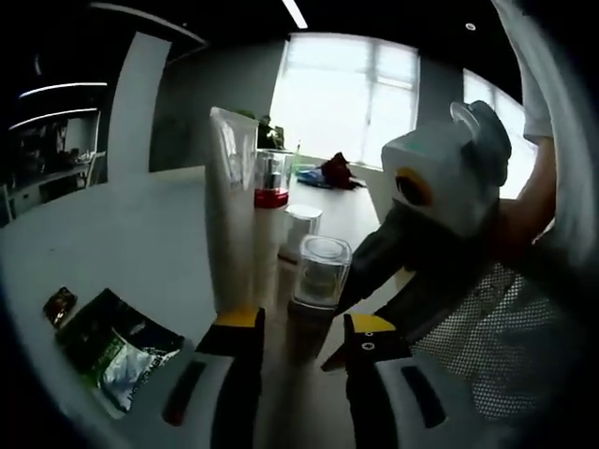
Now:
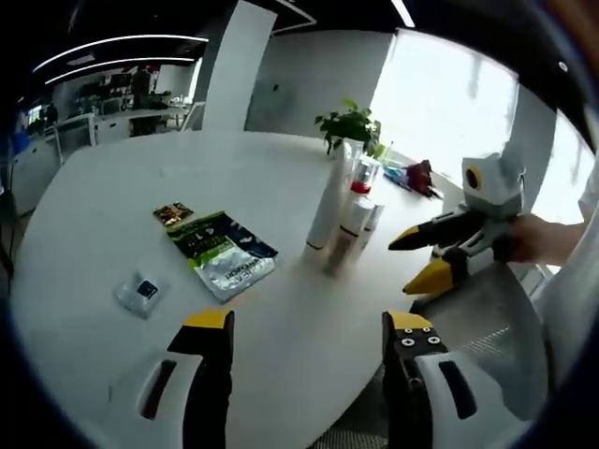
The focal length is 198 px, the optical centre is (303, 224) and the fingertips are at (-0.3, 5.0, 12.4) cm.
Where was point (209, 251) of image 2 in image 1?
[99, 359]
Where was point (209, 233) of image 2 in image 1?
[94, 329]
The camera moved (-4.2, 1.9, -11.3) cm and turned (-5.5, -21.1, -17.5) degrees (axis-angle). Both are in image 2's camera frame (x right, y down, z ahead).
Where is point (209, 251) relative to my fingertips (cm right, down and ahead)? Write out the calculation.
Same point in image 1: (99, 359)
Lens distortion: too large to triangulate
Depth ~ 25.8 cm
Right of the camera ~ -13.4 cm
Down from the camera ~ 3.9 cm
From the fingertips = (right, down, depth) - fingertips = (-13.4, 3.9, 25.8) - (-0.3, 5.0, 12.4) = (-13.1, -1.1, 13.4) cm
Would closing now pinch that exact spot? no
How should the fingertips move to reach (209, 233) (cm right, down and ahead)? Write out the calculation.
Same point in image 1: (94, 329)
Lens distortion: too large to triangulate
Depth ~ 28.8 cm
Right of the camera ~ -14.8 cm
Down from the camera ~ 1.4 cm
From the fingertips = (right, down, depth) - fingertips = (-14.8, 1.4, 28.8) - (-0.3, 5.0, 12.4) = (-14.5, -3.6, 16.4) cm
Would closing now pinch that exact spot? no
